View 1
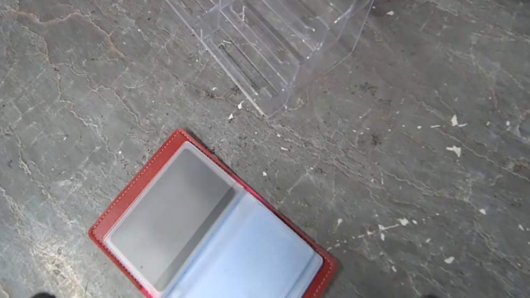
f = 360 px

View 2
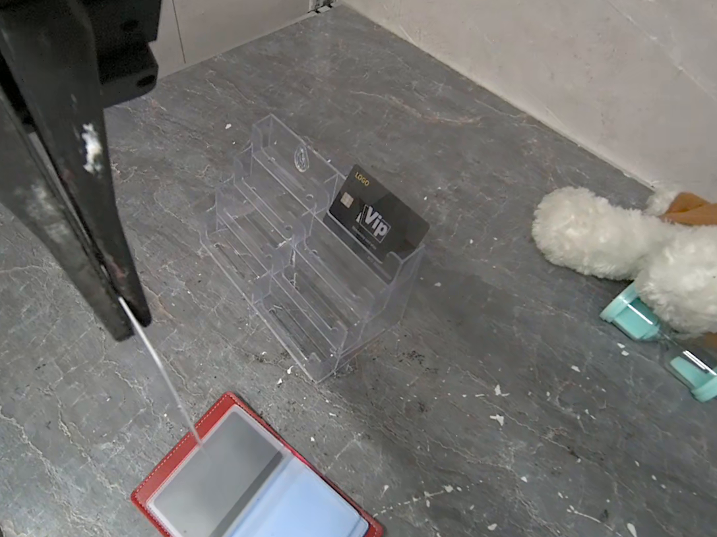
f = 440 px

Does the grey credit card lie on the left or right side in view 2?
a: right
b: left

b: left

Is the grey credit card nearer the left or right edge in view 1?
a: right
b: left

b: left

